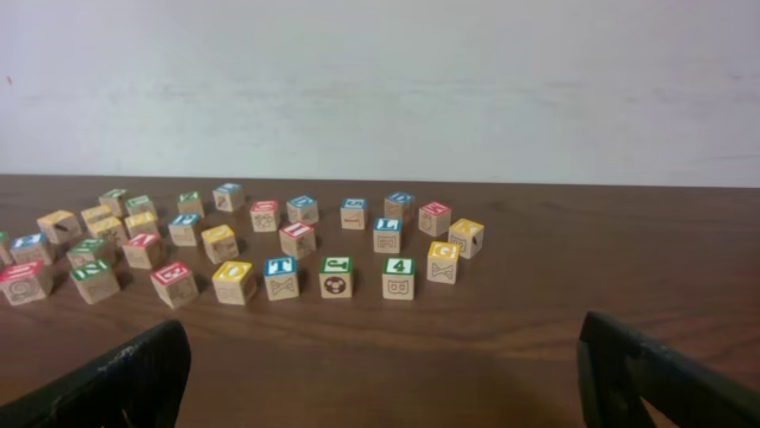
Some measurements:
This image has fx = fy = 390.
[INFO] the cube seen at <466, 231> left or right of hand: right
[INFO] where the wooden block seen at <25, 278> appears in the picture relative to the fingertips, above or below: above
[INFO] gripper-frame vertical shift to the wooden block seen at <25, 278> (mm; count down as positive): 146
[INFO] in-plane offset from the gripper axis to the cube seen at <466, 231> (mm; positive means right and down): (98, 127)
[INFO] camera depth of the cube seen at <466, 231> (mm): 431
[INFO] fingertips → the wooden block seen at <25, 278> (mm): 449
